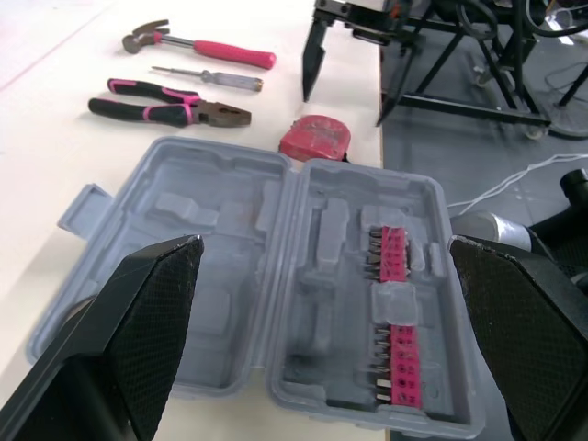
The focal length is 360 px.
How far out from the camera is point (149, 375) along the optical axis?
6.7 centimetres

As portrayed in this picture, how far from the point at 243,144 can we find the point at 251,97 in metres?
0.08

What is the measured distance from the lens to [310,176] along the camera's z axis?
0.30 m

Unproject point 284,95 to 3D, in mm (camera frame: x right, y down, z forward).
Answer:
(-11, -139, 406)

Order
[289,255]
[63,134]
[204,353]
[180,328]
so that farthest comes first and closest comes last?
[63,134] → [289,255] → [204,353] → [180,328]

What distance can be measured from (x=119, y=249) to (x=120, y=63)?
274 mm

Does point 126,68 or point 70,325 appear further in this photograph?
point 126,68

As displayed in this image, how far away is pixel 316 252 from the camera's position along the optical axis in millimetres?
256

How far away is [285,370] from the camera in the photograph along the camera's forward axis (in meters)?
0.20

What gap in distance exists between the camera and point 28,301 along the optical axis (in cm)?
21.9

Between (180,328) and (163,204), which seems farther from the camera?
(163,204)

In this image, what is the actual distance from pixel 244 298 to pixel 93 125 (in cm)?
23.5

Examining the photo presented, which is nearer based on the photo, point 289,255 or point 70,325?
point 70,325

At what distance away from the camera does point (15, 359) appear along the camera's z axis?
196 millimetres

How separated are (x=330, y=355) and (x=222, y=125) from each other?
240mm

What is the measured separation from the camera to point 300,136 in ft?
1.11

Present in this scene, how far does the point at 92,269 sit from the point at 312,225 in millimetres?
151

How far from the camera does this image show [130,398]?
0.06 meters

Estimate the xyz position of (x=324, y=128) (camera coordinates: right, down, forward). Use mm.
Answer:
(29, -87, 349)

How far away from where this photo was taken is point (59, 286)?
22.7 centimetres

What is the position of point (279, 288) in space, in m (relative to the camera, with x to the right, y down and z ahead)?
(-0.009, 0.044, 0.228)

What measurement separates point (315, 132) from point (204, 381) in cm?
23.7

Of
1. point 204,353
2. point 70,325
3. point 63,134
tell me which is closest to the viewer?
point 70,325
